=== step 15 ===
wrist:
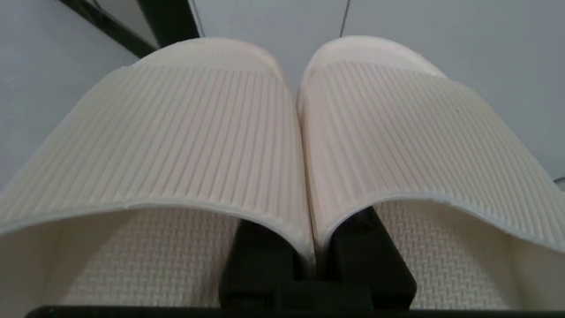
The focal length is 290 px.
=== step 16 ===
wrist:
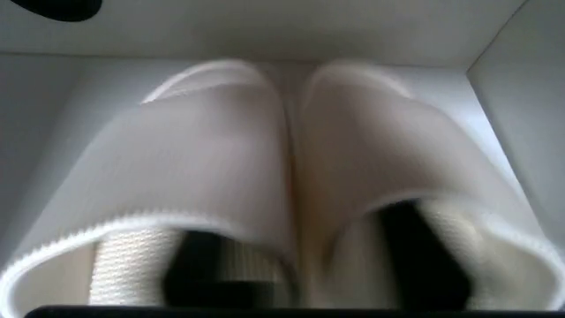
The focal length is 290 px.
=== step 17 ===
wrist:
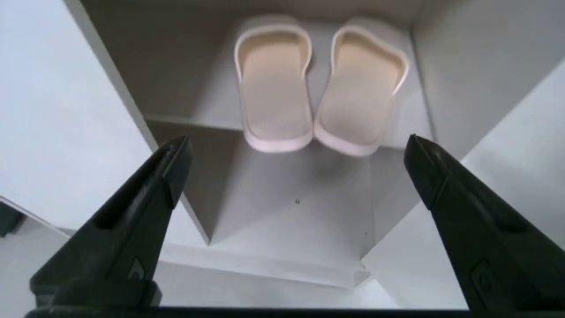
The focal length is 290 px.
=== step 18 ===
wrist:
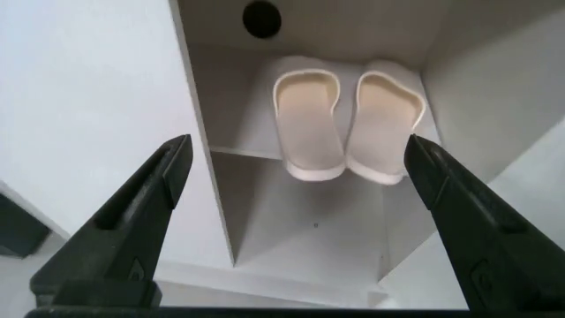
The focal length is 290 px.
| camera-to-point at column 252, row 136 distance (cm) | 35.5 |
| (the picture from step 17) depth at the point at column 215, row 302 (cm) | 54.6 |
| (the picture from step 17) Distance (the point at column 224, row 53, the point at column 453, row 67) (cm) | 25.4 |
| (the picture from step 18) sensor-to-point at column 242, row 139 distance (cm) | 35.1 |
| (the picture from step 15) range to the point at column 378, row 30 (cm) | 47.3 |
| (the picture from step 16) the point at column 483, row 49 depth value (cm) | 17.7 |
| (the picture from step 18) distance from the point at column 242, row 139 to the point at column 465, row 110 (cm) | 25.5 |
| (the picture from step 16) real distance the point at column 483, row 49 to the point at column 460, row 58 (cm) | 1.3 |
